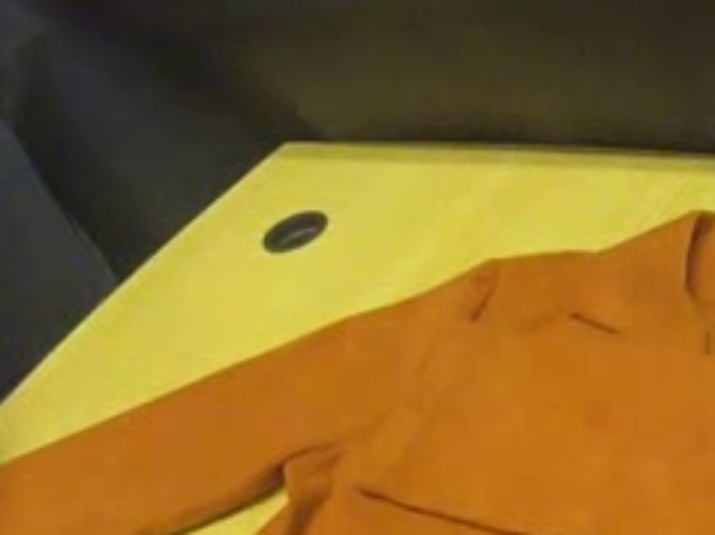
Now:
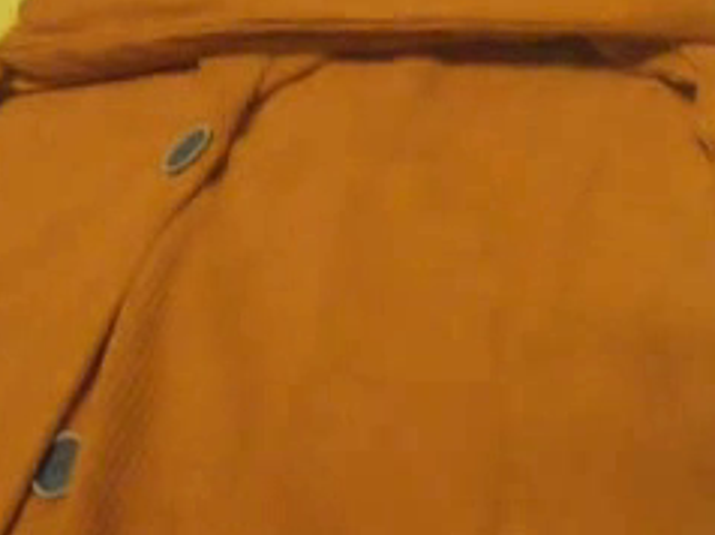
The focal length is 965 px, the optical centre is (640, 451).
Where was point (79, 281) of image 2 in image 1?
out of view
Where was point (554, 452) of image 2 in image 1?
out of view
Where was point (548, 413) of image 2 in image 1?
out of view
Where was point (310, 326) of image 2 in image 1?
out of view
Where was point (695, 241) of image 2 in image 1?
out of view
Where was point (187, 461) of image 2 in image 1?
out of view
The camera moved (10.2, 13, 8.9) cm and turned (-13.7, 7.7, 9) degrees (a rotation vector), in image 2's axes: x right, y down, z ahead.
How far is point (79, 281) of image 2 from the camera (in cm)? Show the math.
Match in image 1: out of view, so can't triangulate
Depth by eye ≈ 28.0 cm
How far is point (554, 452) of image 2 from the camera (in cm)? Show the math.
Match in image 1: out of view, so can't triangulate
Depth by eye ≈ 21.7 cm
